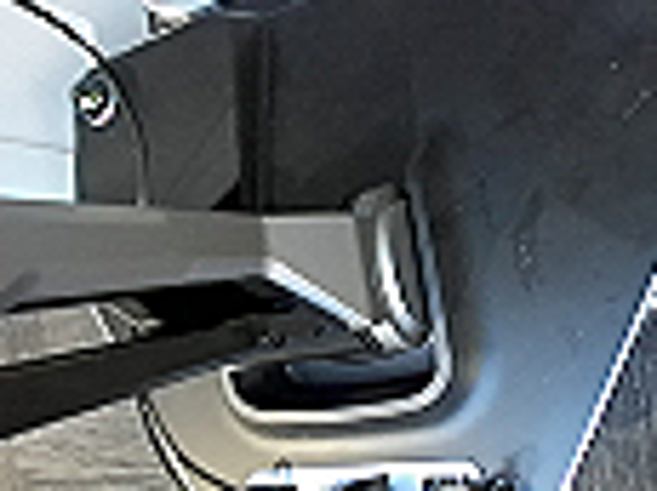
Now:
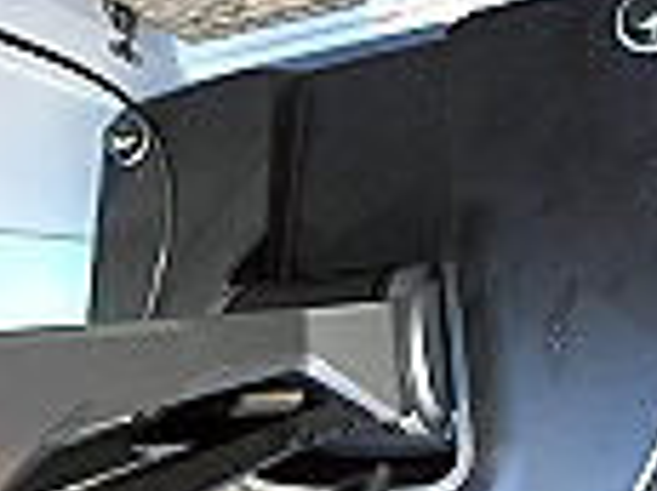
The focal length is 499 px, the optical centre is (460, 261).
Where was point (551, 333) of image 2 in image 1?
[520, 244]
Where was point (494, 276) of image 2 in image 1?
[461, 196]
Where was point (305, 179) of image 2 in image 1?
[274, 123]
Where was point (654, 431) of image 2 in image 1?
[621, 327]
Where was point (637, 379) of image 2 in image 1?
[604, 279]
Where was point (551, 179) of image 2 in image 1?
[511, 94]
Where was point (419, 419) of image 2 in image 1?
[392, 328]
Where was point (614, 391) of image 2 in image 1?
[583, 292]
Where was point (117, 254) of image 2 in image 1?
hidden
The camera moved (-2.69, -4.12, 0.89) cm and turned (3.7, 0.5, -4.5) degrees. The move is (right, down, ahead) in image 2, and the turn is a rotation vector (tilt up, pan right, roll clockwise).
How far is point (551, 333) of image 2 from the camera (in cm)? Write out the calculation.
In image 1: (520, 244)
Lens distortion: small
Corrected for the turn = (520, 244) rotated by (-3.7, -0.5, 4.5) degrees = (515, 281)
Parallax in y = 281 − 333 = -52 px
Pixels from centre = 281 − 261 = 20 px
Depth = (focal length × move down − pixels from centre × move ahead) ÷ parallax = (499 × (-4.12) − 20 × 0.89) ÷ (-52) = (-2055.88 − 17.8) ÷ (-52) = -2073.68 ÷ (-52) = 39.9 cm
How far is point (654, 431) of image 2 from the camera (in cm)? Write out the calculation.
In image 1: (621, 327)
Lens distortion: small
Corrected for the turn = (621, 327) rotated by (-3.7, -0.5, 4.5) degrees = (611, 372)
Parallax in y = 372 − 431 = -59 px
Pixels from centre = 372 − 261 = 111 px
Depth = (focal length × move down − pixels from centre × move ahead) ÷ parallax = (499 × (-4.12) − 111 × 0.89) ÷ (-59) = (-2055.88 − 98.79) ÷ (-59) = -2154.67 ÷ (-59) = 36.5 cm
